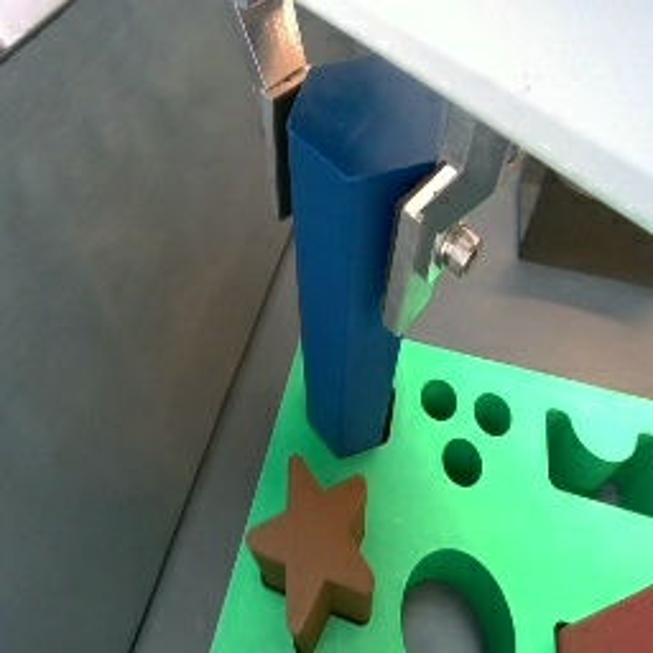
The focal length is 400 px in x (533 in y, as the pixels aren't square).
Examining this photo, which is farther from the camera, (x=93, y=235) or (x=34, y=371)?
(x=93, y=235)

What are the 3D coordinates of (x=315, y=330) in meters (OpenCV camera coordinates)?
(-0.002, 0.000, 0.180)

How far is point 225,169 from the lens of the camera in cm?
34.3

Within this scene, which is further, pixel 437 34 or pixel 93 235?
pixel 93 235

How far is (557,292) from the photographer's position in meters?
0.340

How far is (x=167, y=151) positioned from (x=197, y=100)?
0.174ft

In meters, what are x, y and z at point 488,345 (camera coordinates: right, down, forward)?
(0.136, 0.010, 0.319)

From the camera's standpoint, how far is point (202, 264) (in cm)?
31.0

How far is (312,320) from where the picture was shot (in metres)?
0.178

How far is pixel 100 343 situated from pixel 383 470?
0.183 m

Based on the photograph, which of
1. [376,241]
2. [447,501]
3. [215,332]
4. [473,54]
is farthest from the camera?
[215,332]

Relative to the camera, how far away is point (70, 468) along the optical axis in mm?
226

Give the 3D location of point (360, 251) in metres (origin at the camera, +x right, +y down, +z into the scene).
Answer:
(0.014, -0.020, 0.137)

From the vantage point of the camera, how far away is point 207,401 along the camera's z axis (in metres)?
0.293

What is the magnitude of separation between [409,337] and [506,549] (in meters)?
0.149

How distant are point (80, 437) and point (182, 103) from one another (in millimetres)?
210

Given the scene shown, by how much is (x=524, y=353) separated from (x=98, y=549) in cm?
31.2

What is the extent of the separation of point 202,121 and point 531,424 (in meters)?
0.300

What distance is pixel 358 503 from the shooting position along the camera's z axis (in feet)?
0.549

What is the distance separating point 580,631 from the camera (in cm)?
16.7

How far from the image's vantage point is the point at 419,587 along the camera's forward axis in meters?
0.238

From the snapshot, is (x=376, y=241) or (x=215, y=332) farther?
(x=215, y=332)

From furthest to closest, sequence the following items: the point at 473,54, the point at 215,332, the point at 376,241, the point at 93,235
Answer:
the point at 215,332 > the point at 93,235 > the point at 376,241 > the point at 473,54
